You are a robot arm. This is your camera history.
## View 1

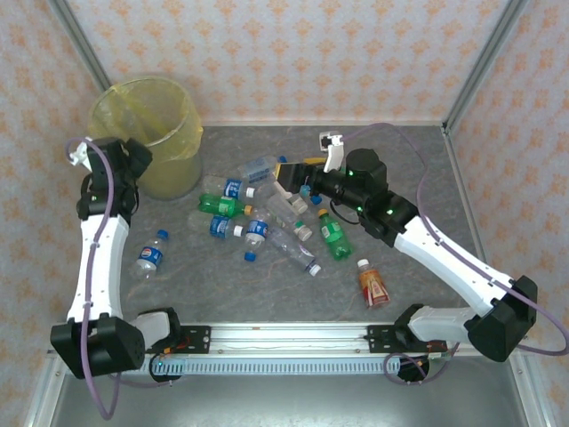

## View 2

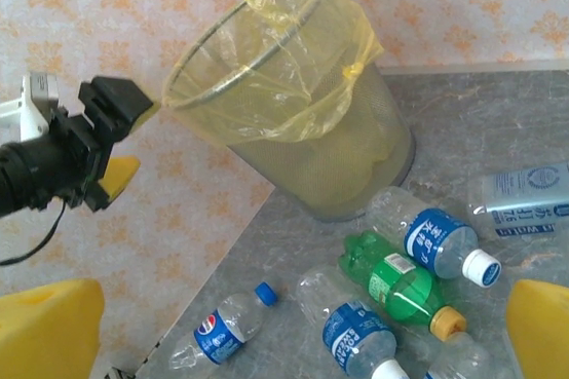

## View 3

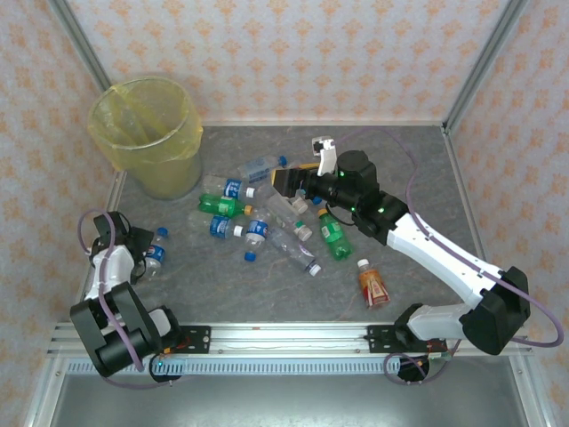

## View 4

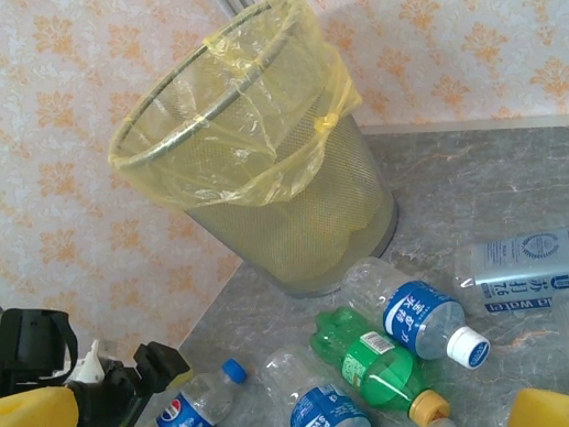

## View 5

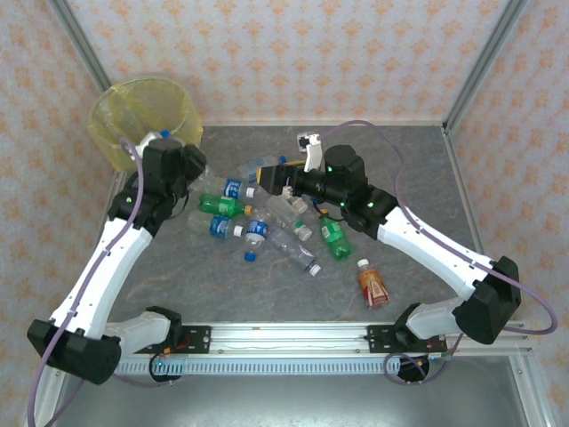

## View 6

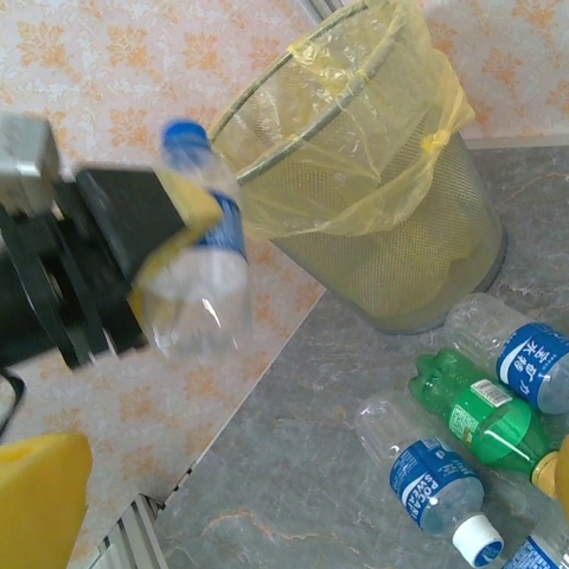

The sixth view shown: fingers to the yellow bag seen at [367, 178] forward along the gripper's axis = 292 millimetres
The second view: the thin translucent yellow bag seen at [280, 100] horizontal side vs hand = Left
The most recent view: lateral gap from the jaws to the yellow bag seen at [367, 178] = 33 millimetres to the right
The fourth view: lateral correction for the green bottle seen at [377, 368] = Right
